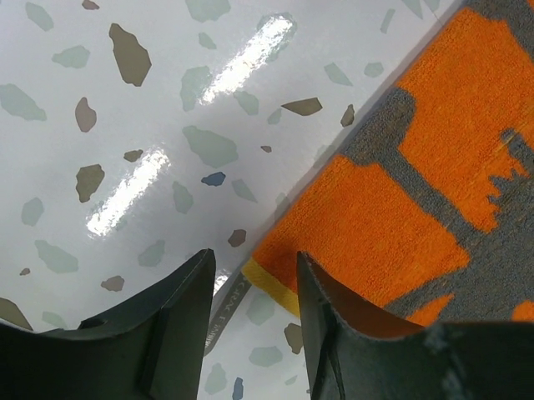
I'm aiming for the orange towel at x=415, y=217: left or right from here? Tell me briefly. Answer: Right, I think.
How much does the wrist need to advance for the fingertips to be even with the orange towel in millimeters? Tell me briefly. Answer: It's 27 millimeters.
